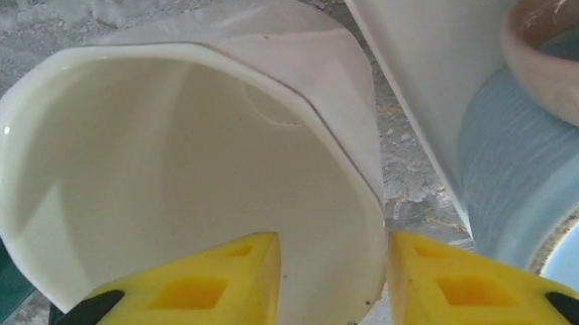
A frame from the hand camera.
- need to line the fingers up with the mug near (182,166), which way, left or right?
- For the mug near (182,166), it's left.
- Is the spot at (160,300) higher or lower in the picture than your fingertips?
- In the picture, the spot at (160,300) appears lower than the fingertips.
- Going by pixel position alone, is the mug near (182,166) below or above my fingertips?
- The mug near (182,166) appears above the fingertips in the image.
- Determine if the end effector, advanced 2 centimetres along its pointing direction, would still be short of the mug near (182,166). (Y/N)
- Y
